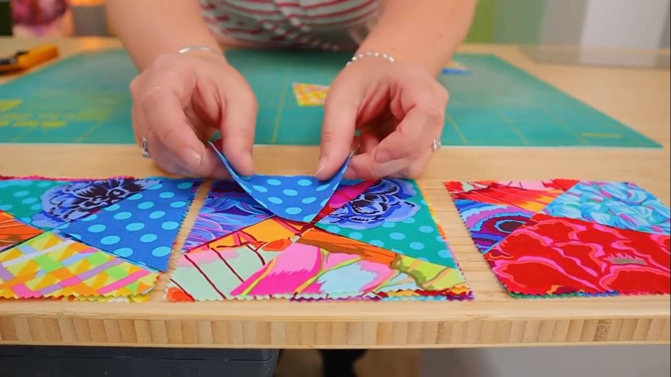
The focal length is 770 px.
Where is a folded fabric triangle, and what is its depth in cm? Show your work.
Pixel: (288, 191)
Opposite edges: (233, 177), (329, 198)
Apparent size = sqrt((329 - 233)^2 + (198 - 177)^2) = 98 px
Actual size ≈ 6.7 cm
Distance = focal length * actual size / apparent size = 770 * 6.7 / 98 = 52.6 cm
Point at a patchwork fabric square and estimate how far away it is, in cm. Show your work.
Pixel: (327, 252)
Opposite edges: (177, 265), (443, 241)
Apparent size = sqrt((443 - 177)^2 + (265 - 241)^2) = 267 px
Actual size ≈ 15.6 cm
Distance = focal length * actual size / apparent size = 770 * 15.6 / 267 = 45.0 cm
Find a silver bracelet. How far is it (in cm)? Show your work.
Pixel: (371, 54)
Opposite edges: (349, 59), (392, 56)
Apparent size = sqrt((392 - 349)^2 + (59 - 56)^2) = 43 px
Actual size ≈ 3.4 cm
Distance = focal length * actual size / apparent size = 770 * 3.4 / 43 = 60.9 cm
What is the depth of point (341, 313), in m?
0.41
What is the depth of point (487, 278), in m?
0.44
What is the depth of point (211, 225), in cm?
48.6
